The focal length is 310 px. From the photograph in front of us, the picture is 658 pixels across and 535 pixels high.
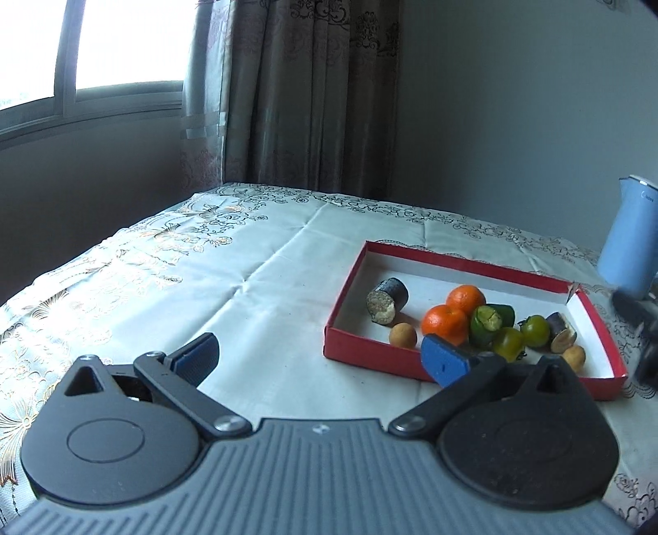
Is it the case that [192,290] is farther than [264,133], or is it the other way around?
[264,133]

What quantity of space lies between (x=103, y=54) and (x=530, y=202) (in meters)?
1.53

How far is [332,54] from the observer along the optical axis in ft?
2.75

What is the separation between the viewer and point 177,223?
1.629 ft

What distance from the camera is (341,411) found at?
0.20 m

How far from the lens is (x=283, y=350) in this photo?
255 millimetres

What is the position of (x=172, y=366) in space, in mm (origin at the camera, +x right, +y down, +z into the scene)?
(-51, 36, 93)

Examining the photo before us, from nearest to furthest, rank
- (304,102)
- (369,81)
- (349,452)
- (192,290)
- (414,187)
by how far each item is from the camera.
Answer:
1. (349,452)
2. (192,290)
3. (304,102)
4. (369,81)
5. (414,187)

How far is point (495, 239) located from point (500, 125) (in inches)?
29.27

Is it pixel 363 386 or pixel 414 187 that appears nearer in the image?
pixel 363 386

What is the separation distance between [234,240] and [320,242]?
12.9 centimetres

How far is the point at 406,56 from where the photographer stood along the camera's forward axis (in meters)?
1.10

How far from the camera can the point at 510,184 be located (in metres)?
1.02

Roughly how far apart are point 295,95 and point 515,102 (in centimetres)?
84.2

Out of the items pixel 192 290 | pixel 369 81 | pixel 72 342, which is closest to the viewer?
pixel 72 342

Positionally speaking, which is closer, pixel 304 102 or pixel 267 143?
pixel 267 143

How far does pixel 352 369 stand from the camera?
0.24m

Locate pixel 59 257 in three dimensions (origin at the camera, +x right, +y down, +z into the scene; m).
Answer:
(-0.720, -0.009, 0.619)

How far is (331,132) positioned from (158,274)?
82.1 centimetres

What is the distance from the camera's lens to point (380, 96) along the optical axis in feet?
3.88

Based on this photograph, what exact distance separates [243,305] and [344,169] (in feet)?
3.35

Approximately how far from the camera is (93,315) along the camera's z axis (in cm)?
25.4

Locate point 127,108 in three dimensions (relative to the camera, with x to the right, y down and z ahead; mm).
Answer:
(-530, -421, 643)
